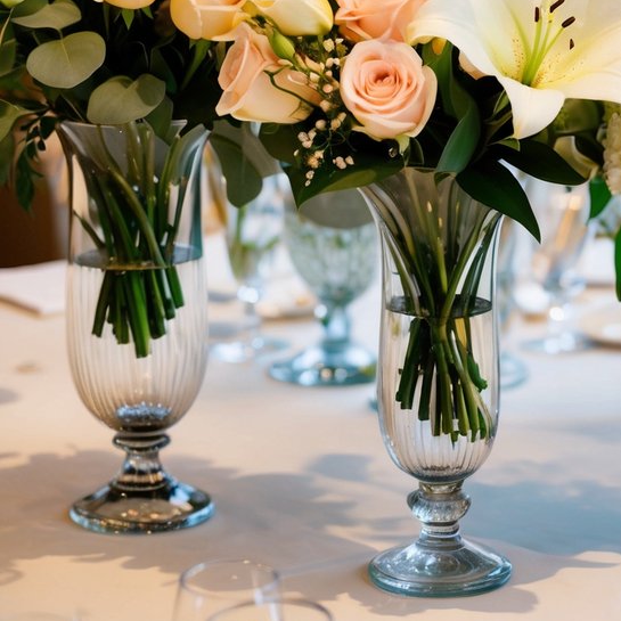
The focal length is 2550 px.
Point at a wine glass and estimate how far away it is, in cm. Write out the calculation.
Pixel: (333, 284)
Edge pixels: (328, 385), (334, 193)
Apparent size = √((334 - 328)² + (385 - 193)²) = 192 px
Actual size ≈ 14.7 cm
Depth = focal length × actual size / apparent size = 2550 × 14.7 / 192 = 195.2 cm
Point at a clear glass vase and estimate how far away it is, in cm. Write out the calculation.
Pixel: (436, 373)
Edge pixels: (432, 173), (441, 593)
Apparent size = √((441 - 432)² + (593 - 173)²) = 420 px
Actual size ≈ 25.0 cm
Depth = focal length × actual size / apparent size = 2550 × 25.0 / 420 = 151.8 cm
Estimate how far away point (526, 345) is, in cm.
200.3
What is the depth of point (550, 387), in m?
1.904
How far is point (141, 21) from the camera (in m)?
1.592
